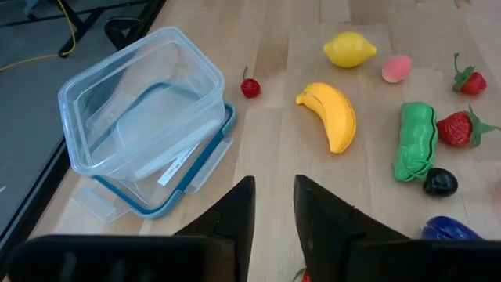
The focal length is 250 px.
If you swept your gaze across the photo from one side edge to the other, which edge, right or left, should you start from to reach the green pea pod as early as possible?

Right

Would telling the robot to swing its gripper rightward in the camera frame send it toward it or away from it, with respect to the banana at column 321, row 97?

Toward it

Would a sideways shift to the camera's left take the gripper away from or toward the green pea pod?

Away from

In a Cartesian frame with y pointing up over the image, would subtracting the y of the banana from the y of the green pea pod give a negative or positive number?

Negative

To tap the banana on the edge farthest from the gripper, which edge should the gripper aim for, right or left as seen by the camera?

Right

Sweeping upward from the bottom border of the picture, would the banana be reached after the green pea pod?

Yes

